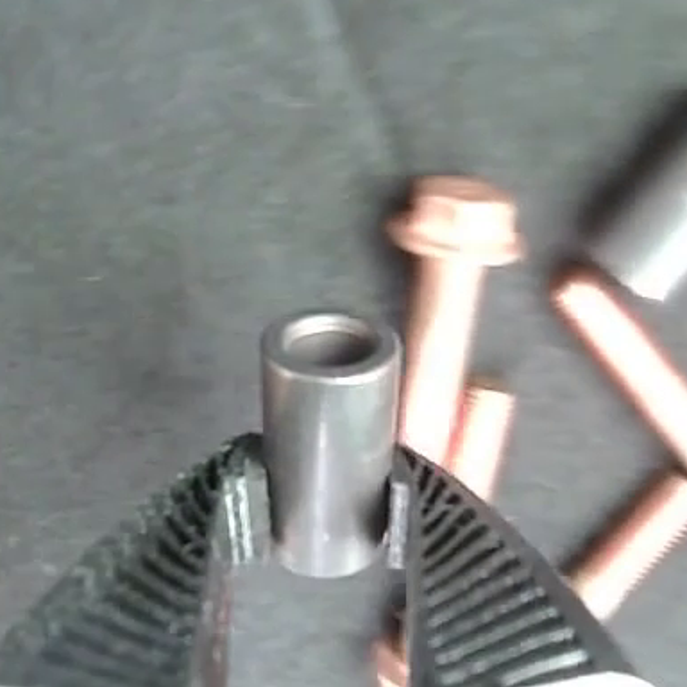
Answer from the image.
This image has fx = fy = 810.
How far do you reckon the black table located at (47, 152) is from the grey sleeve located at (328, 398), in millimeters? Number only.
78
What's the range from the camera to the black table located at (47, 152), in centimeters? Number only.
14.9
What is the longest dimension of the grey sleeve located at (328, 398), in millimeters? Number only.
41
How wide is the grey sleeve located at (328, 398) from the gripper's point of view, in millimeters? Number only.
19
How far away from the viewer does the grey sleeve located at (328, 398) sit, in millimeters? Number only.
109
